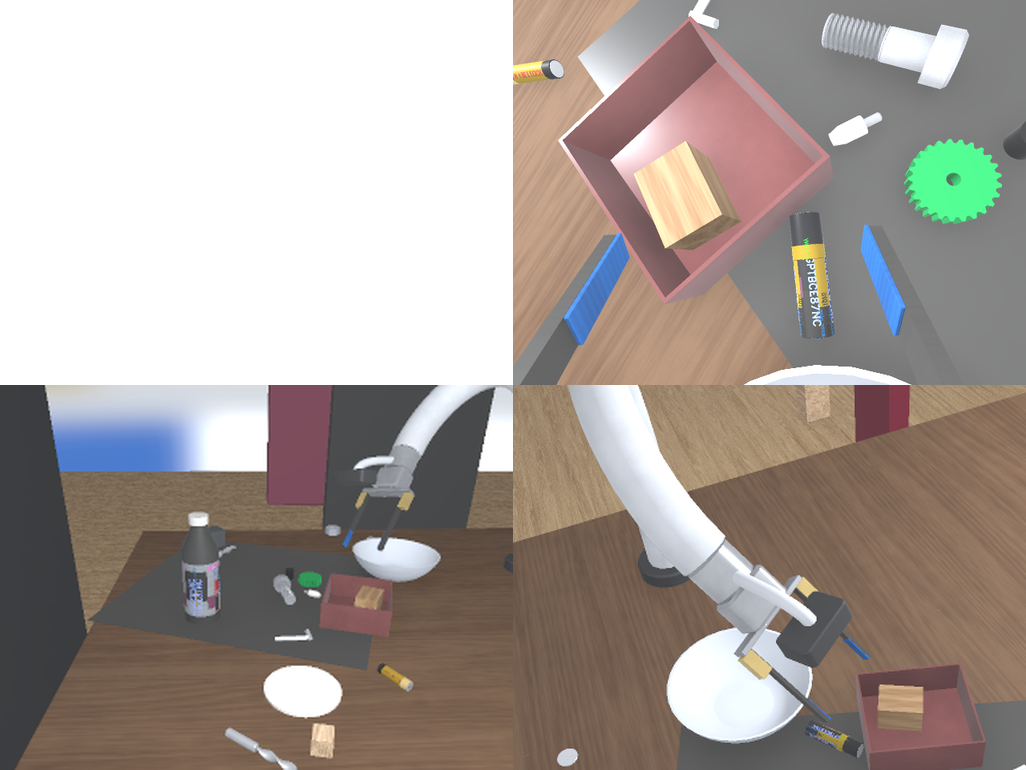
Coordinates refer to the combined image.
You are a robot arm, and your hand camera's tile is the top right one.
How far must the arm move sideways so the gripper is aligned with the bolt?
Right 81 mm.
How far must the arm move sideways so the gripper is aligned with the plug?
Right 58 mm.
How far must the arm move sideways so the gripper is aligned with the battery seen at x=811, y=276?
Right 31 mm.
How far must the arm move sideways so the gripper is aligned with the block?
Left 36 mm.
